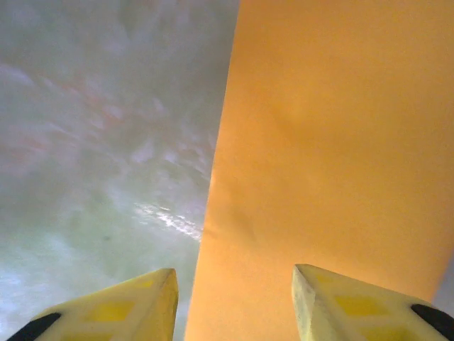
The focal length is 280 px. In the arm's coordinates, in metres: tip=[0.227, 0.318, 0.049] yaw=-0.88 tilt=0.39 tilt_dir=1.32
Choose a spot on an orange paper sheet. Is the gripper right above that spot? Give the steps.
Orange paper sheet: pixel (333, 168)
Going straight down, the gripper lands at: (253, 238)
Offset right in the picture ≈ 0.035 m
Offset up in the picture ≈ 0.033 m
Picture right, in the arm's axes = (cos(yaw), sin(yaw)) = (cos(-0.88), sin(-0.88)) = (0.637, -0.771)
Picture up, in the arm's axes = (-sin(yaw), cos(yaw)) = (0.771, 0.637)
Move = offset right · picture right + offset up · picture up = 0.035 · (0.637, -0.771) + 0.033 · (0.771, 0.637) = (0.048, -0.006) m
New position = tip + move = (0.227, 0.318) + (0.048, -0.006) = (0.275, 0.312) m
Distance to move = √(0.048² + (-0.006)²) = 0.048 m
Lined up (within 0.02 m)? 0.048 ≥ 0.02, so no
